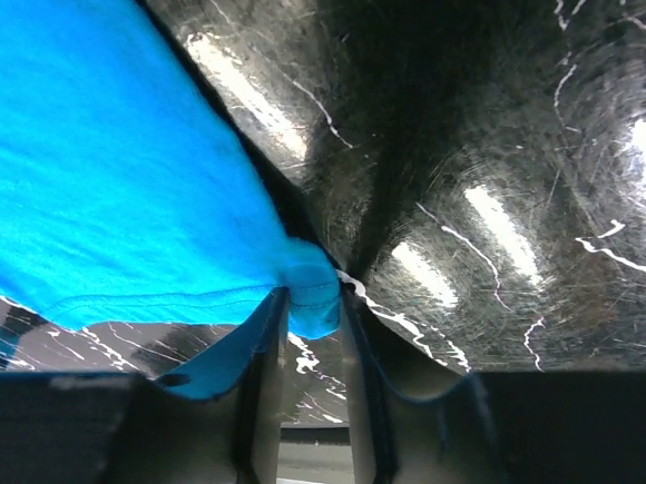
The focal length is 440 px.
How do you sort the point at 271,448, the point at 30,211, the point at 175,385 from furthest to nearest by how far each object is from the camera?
the point at 30,211, the point at 271,448, the point at 175,385

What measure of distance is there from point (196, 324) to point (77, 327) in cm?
6.8

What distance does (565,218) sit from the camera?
10.0cm

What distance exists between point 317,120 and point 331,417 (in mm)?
220

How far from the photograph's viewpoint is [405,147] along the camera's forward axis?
95 mm

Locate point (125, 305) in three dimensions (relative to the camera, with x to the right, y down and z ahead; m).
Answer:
(-0.086, 0.027, 0.187)

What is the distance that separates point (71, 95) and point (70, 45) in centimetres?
1.4

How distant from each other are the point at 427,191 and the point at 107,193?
9.1 cm

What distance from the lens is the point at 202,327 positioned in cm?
20.2

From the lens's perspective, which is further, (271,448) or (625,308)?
(625,308)

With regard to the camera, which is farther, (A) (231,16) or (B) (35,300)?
(B) (35,300)

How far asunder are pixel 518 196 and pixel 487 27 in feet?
0.132

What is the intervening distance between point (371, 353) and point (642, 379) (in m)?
0.060

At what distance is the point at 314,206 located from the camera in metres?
0.117

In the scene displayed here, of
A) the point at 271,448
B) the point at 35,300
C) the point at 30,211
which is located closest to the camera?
the point at 271,448

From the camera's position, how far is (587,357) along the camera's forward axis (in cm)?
14.6

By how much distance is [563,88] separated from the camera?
7.7 cm

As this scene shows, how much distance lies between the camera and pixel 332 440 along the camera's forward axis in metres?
0.316

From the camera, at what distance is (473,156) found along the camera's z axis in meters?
0.093

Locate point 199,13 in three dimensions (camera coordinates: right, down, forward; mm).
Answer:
(-23, -43, 81)

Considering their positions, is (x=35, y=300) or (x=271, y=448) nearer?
(x=271, y=448)

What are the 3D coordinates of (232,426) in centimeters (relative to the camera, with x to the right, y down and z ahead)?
(-1.2, 2.4, 5.5)

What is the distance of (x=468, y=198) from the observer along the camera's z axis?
102 millimetres
